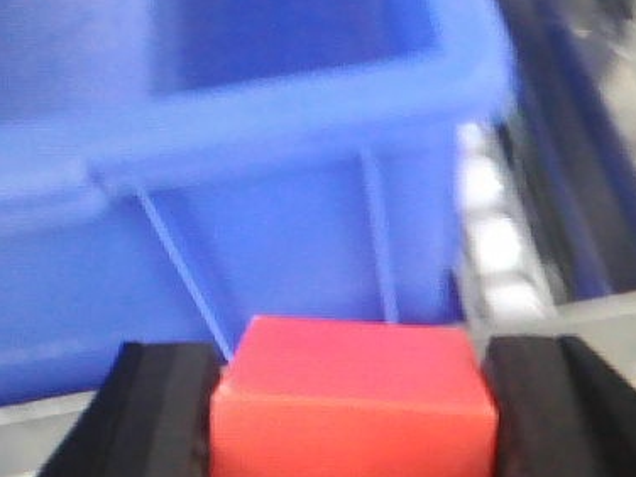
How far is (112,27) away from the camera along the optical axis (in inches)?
20.25

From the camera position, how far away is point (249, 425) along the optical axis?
0.100m

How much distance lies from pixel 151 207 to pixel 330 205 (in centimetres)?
6.0

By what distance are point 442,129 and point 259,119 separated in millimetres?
54

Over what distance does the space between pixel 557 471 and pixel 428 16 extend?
0.192m

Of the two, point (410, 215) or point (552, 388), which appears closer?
point (552, 388)

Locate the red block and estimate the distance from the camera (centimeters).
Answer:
(352, 469), 10.1 centimeters

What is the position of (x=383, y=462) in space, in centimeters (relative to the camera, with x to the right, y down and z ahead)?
(0.8, 2.6, 10.1)

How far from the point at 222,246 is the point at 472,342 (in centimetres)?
13.2

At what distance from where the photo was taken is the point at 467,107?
0.233 metres

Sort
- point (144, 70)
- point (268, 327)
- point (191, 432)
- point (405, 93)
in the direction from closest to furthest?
1. point (191, 432)
2. point (268, 327)
3. point (405, 93)
4. point (144, 70)

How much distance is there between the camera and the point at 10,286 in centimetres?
30.2

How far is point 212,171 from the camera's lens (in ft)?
0.807

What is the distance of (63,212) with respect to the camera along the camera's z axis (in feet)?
0.803

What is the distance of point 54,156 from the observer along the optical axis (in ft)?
0.774

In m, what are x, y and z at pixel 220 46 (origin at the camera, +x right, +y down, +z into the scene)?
(-0.058, -0.114, 0.492)

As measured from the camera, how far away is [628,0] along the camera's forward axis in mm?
421

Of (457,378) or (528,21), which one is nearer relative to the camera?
(457,378)
